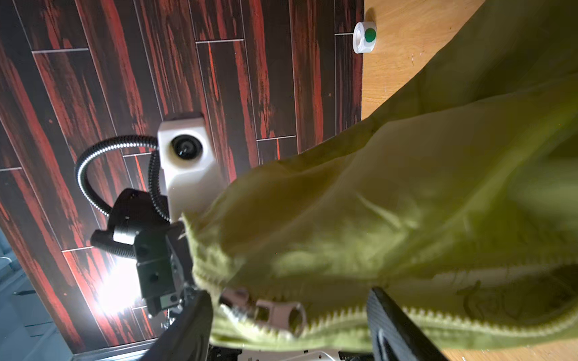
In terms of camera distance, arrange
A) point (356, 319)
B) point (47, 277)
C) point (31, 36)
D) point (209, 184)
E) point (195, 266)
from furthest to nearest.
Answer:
point (47, 277) > point (31, 36) > point (209, 184) > point (195, 266) > point (356, 319)

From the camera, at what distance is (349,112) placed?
0.632 meters

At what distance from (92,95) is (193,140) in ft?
1.796

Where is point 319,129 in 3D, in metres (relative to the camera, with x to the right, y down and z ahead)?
(0.087, -0.137, 0.633)

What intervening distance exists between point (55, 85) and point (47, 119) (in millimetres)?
78

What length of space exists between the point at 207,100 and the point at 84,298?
678mm

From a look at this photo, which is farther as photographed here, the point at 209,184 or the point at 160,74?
the point at 160,74

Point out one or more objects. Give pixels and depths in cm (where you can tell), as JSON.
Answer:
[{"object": "pale zipper", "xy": [327, 322], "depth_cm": 9.5}, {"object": "slider", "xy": [271, 313]}, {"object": "small white cap", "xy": [364, 37], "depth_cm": 44.5}]

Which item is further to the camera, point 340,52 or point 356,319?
point 340,52

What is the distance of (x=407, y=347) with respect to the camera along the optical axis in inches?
2.44

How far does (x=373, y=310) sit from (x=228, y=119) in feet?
1.859

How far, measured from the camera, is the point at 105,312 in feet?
2.332

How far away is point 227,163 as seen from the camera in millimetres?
619

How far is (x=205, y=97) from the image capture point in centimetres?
55.4

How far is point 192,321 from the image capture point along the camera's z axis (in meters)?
0.081

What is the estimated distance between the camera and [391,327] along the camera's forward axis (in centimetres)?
7.1

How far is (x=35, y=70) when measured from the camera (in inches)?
18.79

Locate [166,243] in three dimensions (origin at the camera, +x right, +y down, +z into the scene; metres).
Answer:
(-0.092, 0.044, 0.169)
